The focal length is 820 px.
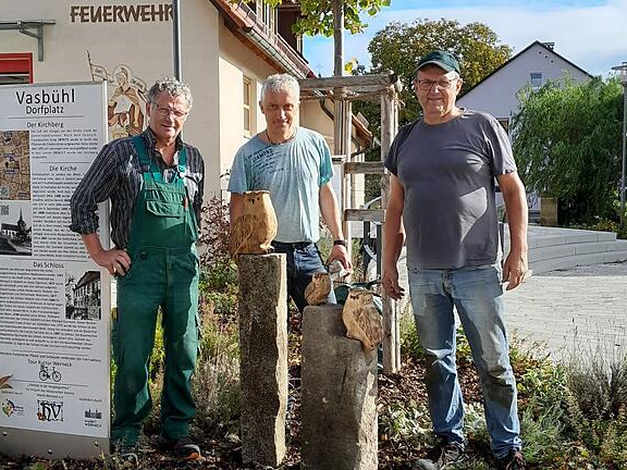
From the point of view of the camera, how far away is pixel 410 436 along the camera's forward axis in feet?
14.4

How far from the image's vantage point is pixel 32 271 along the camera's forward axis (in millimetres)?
4097

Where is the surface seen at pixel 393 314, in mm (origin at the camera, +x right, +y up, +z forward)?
(519, -519, 5352)

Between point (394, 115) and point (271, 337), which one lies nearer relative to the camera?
point (271, 337)

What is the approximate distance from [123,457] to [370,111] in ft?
120

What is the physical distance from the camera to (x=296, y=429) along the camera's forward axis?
457 cm

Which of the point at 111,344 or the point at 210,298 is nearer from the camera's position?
the point at 111,344

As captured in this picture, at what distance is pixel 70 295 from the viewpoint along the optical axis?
406 cm

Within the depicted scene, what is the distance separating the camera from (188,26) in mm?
11791

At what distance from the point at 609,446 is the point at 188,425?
2112mm

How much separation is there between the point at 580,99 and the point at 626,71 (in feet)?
10.7

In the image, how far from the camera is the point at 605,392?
4728 millimetres

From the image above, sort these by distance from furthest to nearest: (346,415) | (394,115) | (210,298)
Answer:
(210,298) → (394,115) → (346,415)

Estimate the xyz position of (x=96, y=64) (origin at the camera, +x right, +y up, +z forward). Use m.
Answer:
(-3.23, 2.54, 12.11)

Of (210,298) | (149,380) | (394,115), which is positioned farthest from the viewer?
(210,298)

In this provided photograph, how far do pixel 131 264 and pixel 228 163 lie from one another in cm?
855

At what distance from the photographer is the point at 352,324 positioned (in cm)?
371

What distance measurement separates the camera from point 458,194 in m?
3.83

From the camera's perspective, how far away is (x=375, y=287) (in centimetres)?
626

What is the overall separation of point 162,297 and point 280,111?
109 cm

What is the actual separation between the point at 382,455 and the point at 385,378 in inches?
49.8

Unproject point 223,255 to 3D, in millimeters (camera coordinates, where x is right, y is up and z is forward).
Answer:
(-958, -215, 8727)

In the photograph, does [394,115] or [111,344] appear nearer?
[111,344]
